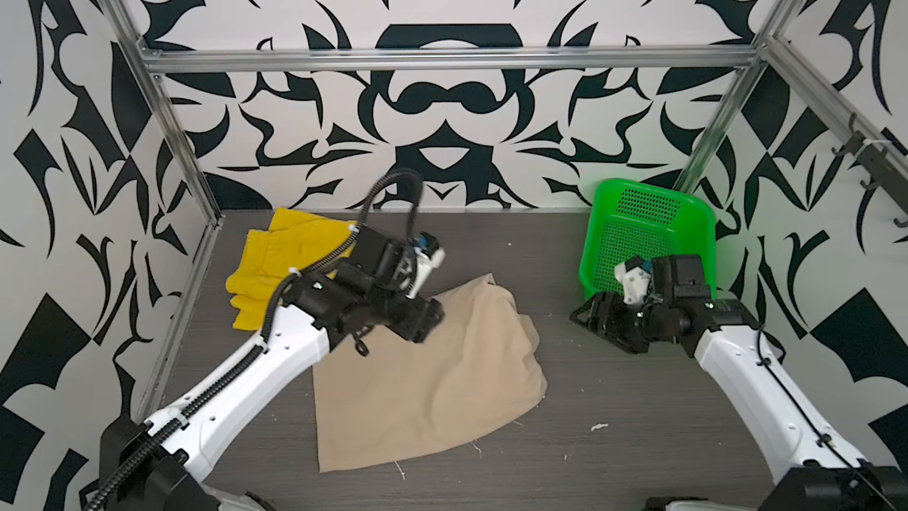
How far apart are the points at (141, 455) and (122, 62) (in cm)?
84.0
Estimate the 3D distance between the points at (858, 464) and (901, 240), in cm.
44.4
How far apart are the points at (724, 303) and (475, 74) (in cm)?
65.9
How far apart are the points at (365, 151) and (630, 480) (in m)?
0.872
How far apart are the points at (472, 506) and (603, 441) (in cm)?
26.5
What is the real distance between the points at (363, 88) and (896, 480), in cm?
98.7
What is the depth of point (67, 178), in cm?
78.0
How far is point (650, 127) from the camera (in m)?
1.111
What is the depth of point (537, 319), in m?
1.018
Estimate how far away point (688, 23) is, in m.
0.931
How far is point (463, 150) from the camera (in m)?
1.162
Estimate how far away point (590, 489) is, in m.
0.823
